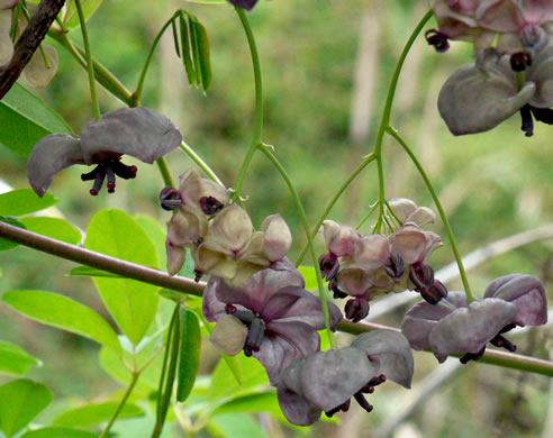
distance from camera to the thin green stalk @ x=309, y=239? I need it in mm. Depth: 206 mm.
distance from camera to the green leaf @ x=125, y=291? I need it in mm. Depth: 306 mm.
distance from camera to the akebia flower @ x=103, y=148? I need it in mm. Depth: 191 mm.
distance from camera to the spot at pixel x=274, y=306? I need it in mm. Depth: 200 mm.
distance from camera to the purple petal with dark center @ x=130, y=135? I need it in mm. Depth: 189 mm.
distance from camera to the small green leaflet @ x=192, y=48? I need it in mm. Depth: 248 mm.
